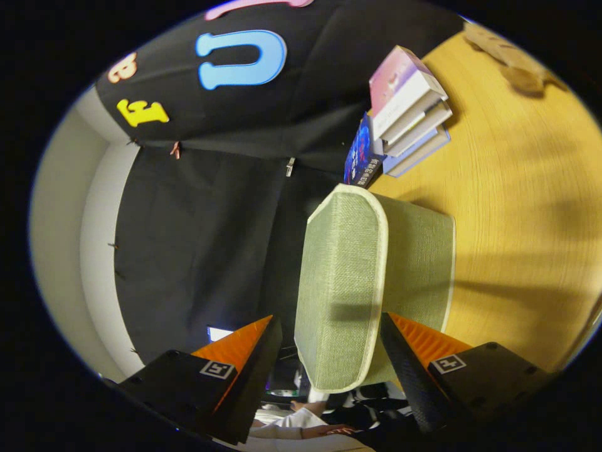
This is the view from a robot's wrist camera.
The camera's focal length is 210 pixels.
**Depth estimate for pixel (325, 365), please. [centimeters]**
around 15.8 centimeters

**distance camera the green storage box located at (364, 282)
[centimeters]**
around 17.7 centimeters

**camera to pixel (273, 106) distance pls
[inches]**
around 26.2 inches

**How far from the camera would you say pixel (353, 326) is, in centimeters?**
around 16.8 centimeters

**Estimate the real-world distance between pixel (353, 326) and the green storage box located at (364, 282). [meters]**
around 0.050 meters

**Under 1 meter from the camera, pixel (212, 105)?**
yep

